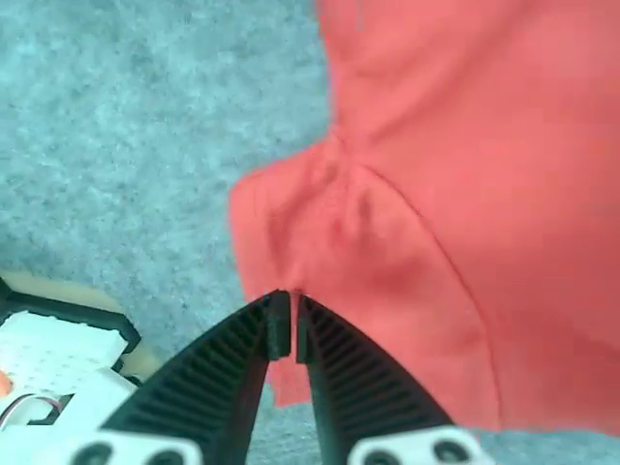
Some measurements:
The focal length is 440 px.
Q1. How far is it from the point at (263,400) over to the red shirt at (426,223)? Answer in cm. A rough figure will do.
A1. It comes to 13 centimeters.

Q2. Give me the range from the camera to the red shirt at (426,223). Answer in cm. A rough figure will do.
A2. About 15 centimeters.

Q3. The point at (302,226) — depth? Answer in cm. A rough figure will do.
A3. Estimated at 16 centimeters.

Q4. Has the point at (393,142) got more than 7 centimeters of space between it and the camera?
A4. yes

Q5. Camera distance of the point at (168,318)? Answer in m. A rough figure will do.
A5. Somewhere near 0.20 meters.

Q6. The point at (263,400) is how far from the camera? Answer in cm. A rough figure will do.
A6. Approximately 22 centimeters.

